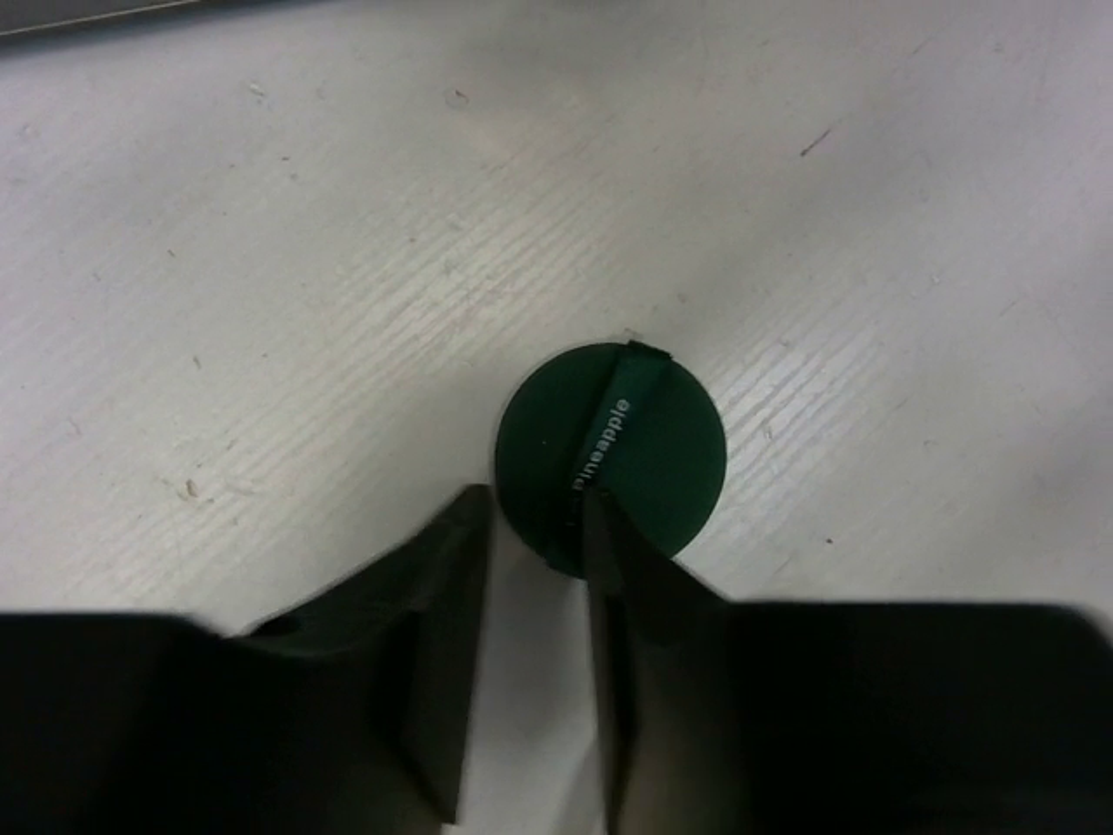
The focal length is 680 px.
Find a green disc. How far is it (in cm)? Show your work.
Pixel: (639, 435)
Edge pixels: (496, 482), (723, 429)
Span in the image = √((723 - 496)² + (482 - 429)²) = 233 px
True span ≈ 5.2 cm
Depth = focal length × true span / span in the image = 680 × 5.2 / 233 = 15.2 cm
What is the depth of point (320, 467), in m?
0.15
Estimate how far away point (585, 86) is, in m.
0.15
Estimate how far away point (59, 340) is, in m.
0.14
